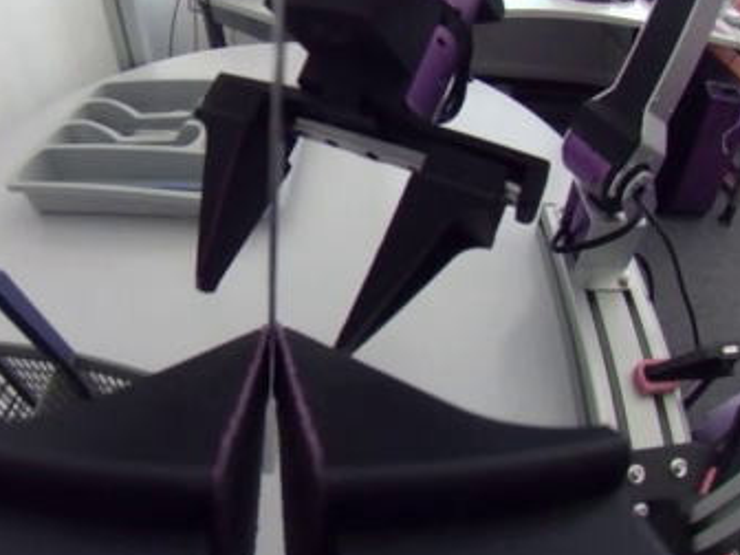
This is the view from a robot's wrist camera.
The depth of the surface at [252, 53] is 86 centimetres.
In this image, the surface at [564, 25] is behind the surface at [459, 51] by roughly 187 centimetres.
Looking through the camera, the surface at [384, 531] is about 4 centimetres away.
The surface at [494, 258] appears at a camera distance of 50 centimetres.
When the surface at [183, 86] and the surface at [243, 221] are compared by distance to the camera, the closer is the surface at [243, 221].
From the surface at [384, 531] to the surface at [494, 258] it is 48 centimetres.
